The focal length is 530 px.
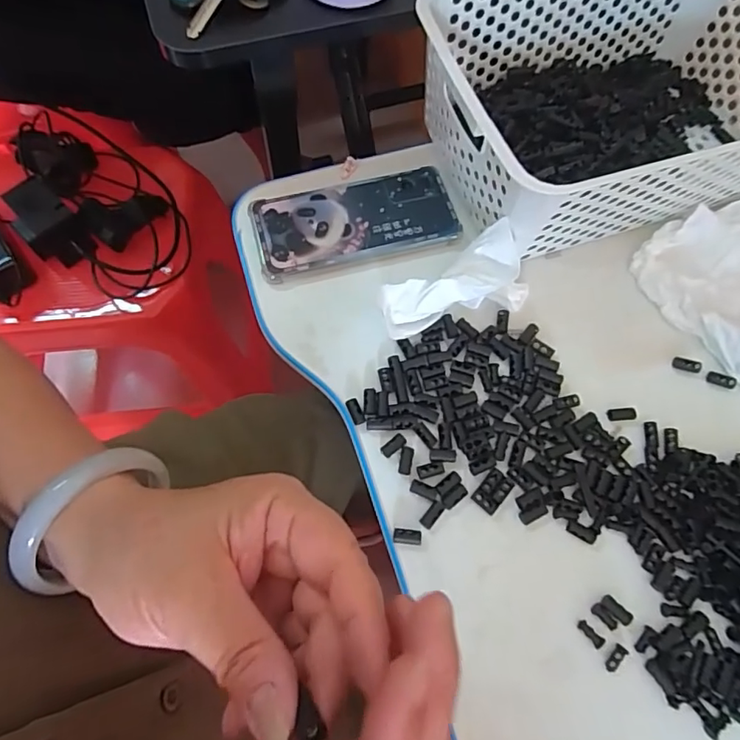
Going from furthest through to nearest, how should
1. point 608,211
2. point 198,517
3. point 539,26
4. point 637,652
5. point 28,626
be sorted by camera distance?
point 539,26, point 608,211, point 637,652, point 28,626, point 198,517

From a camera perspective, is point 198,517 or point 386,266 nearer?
point 198,517

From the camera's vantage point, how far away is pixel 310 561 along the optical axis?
0.610 feet

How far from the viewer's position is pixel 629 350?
0.413m

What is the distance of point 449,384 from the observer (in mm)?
390

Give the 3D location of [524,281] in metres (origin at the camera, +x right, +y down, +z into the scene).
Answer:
(0.124, -0.072, 0.421)

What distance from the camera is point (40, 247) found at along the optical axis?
617 mm

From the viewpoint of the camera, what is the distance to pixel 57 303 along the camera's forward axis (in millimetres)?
622

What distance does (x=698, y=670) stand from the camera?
33.5 cm

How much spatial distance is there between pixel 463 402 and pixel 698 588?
189 millimetres

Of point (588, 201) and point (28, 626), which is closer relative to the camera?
point (28, 626)

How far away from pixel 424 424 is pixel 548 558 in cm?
11.7

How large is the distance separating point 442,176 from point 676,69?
29.7cm

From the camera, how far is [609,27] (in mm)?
478

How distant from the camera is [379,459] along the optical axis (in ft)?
1.224

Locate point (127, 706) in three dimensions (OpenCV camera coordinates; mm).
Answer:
(-110, 151, 252)

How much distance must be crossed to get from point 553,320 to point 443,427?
127 mm

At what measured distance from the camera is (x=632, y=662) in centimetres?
33.8

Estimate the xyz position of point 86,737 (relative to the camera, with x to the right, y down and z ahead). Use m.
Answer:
(-0.116, 0.149, 0.228)

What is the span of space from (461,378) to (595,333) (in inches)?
4.63

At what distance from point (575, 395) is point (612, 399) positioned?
2.8cm

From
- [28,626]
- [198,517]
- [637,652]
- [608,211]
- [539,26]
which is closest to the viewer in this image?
[198,517]

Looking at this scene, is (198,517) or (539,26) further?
(539,26)
